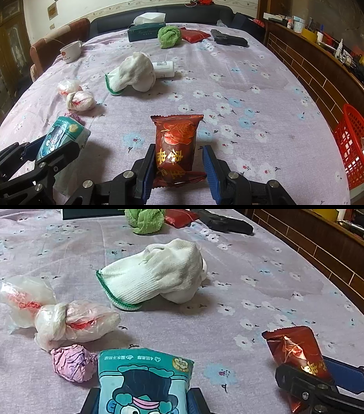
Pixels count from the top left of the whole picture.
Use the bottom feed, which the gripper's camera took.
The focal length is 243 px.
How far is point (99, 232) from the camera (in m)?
0.397
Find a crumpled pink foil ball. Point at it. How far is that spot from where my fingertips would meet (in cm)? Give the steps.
Where the fingertips would meet: pixel (145, 395), depth: about 13.1 cm
Crumpled pink foil ball: pixel (72, 363), depth: about 15.2 cm
Forward = object depth - fingertip depth = 15.2 - 13.1 = 2.1 cm
Right of the fingertips: about -4.7 cm
Down from the fingertips: about -1.4 cm
Total distance = sqrt(forward^2 + right^2 + down^2) = sqrt(2.1^2 + (-4.7)^2 + (-1.4)^2) = 5.3 cm
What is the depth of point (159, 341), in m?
0.208
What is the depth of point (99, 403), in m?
0.105
